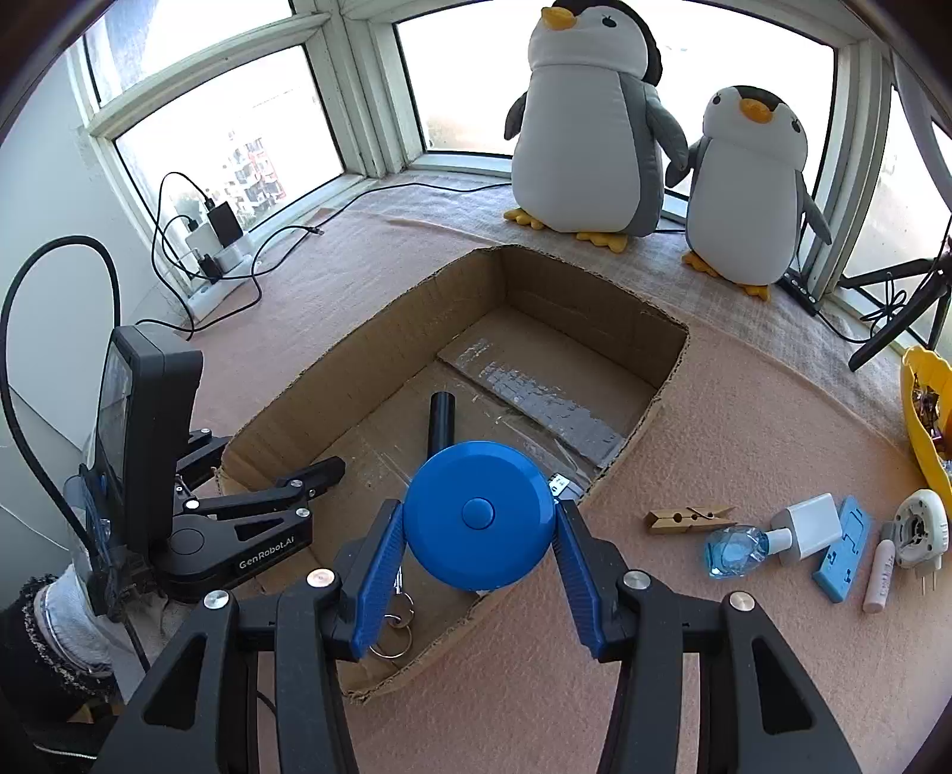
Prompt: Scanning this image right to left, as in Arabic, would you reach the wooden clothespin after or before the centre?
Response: Before.

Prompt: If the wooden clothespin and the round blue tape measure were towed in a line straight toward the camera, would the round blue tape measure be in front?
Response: Yes.

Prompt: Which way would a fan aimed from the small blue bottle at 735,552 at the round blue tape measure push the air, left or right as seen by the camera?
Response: Left.

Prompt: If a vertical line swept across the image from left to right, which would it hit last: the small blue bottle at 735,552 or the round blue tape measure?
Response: The small blue bottle.

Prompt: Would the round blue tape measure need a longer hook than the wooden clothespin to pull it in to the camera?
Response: No.

